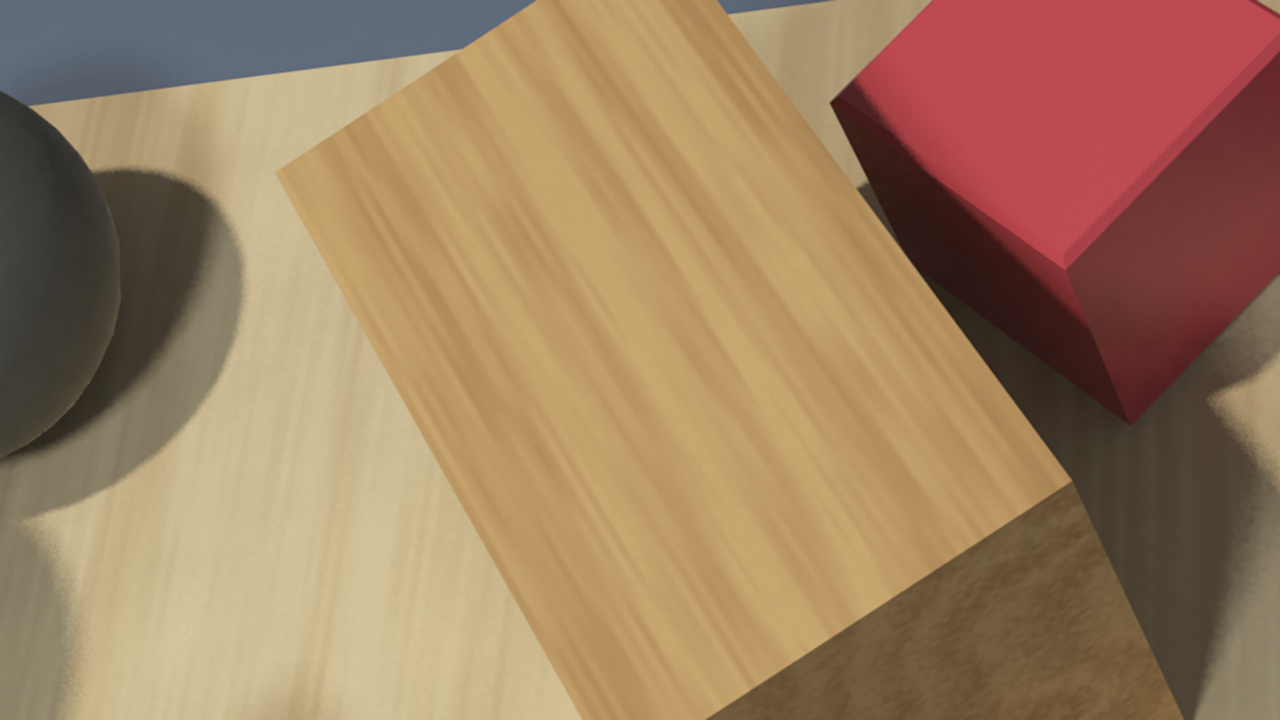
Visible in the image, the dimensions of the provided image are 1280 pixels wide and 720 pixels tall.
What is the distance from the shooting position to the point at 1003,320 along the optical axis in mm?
412

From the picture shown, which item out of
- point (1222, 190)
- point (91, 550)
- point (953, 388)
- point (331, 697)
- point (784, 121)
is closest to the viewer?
point (953, 388)

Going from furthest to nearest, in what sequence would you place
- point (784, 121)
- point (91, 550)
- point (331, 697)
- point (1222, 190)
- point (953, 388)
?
point (91, 550) → point (331, 697) → point (1222, 190) → point (784, 121) → point (953, 388)

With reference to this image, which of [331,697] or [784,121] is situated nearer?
[784,121]

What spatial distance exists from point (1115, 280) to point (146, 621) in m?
0.159

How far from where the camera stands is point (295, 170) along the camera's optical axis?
1.250 ft

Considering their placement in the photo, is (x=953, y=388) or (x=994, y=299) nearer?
(x=953, y=388)

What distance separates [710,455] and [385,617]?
4.16 inches

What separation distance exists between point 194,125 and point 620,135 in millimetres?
145

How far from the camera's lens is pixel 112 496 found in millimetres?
458

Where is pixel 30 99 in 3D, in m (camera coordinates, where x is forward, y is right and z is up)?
(0.508, -0.106, 0.045)

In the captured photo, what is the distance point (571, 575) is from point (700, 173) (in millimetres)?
55

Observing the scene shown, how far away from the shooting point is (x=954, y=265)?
40.9cm

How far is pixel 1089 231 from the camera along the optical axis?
36.9cm

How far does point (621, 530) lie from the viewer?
1.106ft

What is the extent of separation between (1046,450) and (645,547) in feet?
0.154

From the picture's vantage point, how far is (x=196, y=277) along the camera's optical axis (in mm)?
474

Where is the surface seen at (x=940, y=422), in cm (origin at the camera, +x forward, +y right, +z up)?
(33.0, 3.4, -0.7)

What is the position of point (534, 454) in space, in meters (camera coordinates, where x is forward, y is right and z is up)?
(0.346, -0.012, -0.011)

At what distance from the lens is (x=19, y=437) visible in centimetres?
44.5

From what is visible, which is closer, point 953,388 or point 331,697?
point 953,388

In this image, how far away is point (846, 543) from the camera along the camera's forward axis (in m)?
0.326

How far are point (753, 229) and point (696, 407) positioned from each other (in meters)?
0.024
